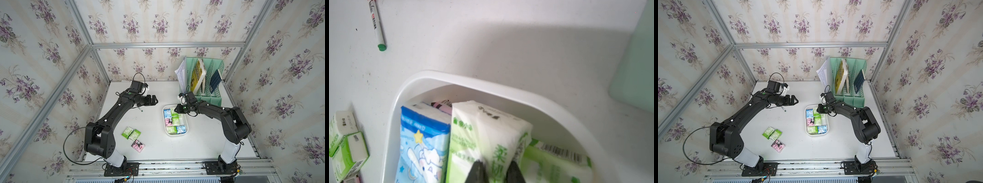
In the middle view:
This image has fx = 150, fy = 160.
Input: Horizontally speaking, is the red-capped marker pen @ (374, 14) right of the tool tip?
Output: No.
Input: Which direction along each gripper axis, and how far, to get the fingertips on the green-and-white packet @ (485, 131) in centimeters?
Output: Move 0.4 centimeters left, 2.6 centimeters up and 0.4 centimeters forward.
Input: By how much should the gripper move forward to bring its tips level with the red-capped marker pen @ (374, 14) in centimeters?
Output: The red-capped marker pen @ (374, 14): 21.7 centimeters.
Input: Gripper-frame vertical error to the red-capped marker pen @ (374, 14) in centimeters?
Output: The red-capped marker pen @ (374, 14) is 6.7 centimeters up.
